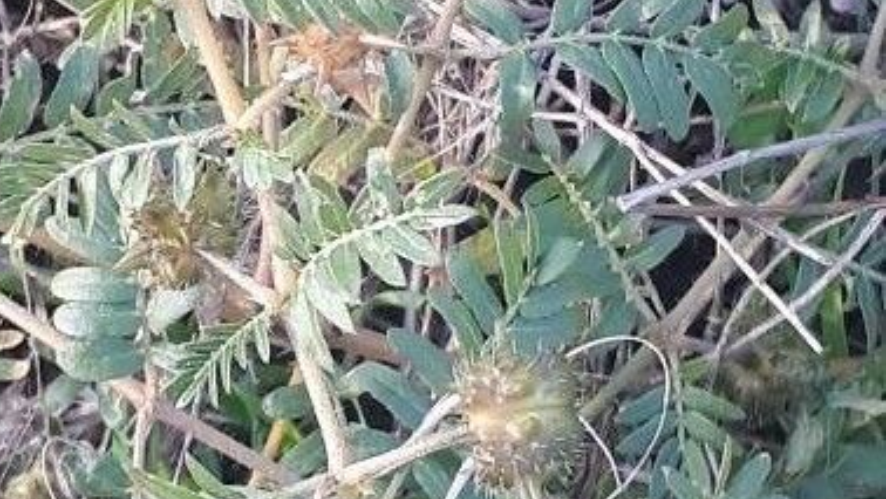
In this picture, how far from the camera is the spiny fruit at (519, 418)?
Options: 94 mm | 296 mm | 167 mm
296 mm
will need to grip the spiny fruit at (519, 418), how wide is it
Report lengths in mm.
14 mm
